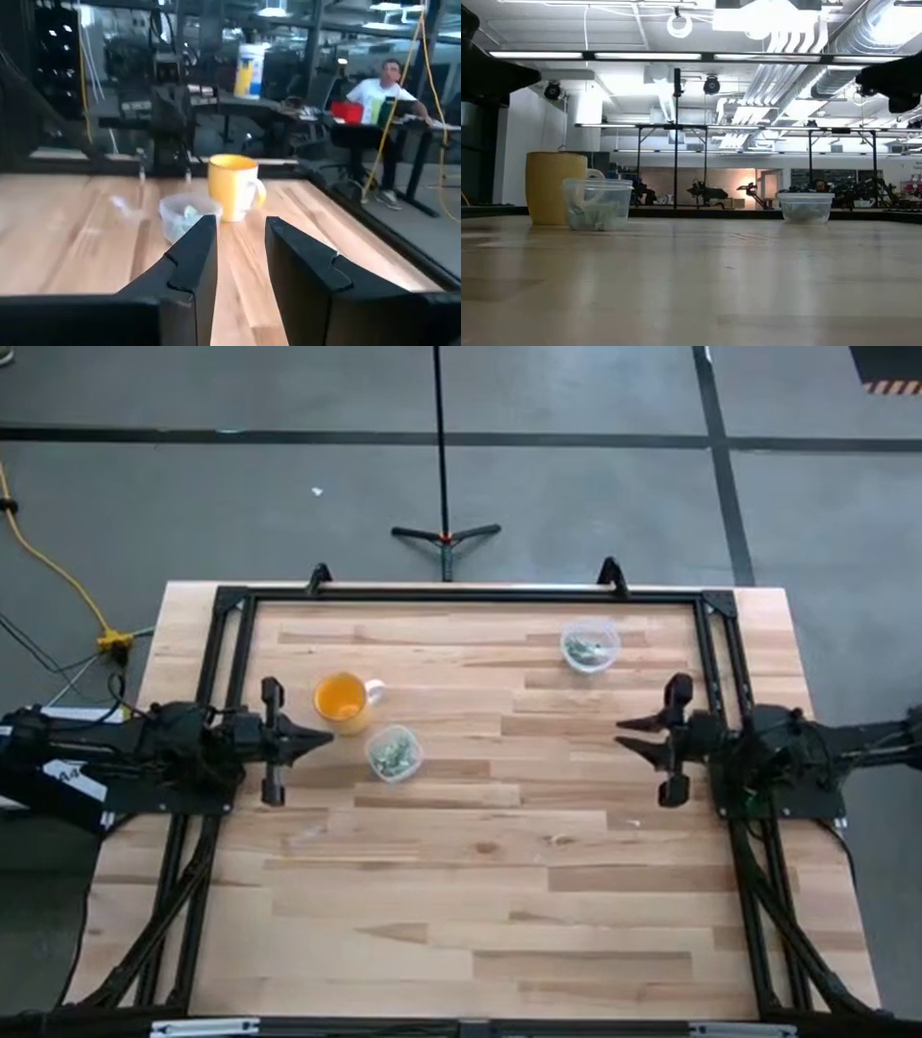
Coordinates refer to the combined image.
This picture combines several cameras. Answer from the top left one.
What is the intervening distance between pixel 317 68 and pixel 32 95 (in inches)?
142.43

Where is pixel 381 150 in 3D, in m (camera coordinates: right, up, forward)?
(1.356, 0.203, 2.873)

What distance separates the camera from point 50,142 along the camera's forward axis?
75.5 centimetres

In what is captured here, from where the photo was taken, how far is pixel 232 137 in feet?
12.173

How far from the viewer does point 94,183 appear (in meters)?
0.663

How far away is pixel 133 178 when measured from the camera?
0.718m

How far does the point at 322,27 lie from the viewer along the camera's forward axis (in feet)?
12.109

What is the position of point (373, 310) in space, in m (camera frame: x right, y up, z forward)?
(0.021, -0.020, 0.047)

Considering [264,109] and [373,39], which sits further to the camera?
[373,39]

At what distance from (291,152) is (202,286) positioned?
3.237 meters

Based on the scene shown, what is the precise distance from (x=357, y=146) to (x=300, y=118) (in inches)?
21.86

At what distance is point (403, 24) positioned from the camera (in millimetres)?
3767

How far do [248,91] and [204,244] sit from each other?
1.333m

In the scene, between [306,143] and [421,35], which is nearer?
[306,143]

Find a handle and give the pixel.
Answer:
(261, 193)

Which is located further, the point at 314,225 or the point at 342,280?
the point at 314,225

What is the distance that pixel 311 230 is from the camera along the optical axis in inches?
21.63

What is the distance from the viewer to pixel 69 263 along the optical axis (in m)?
0.388
